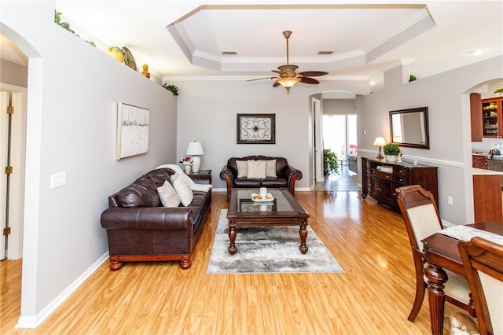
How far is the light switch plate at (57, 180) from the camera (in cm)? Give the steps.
Opposite edges: (65, 172), (50, 189)
Actual size ≈ 19.7 cm
Apparent size = sqrt((65 - 50)^2 + (189 - 172)^2) = 23 px
Focal length ≈ 250 px
Depth = focal length * actual size / apparent size = 250 * 19.7 / 23 = 214.1 cm
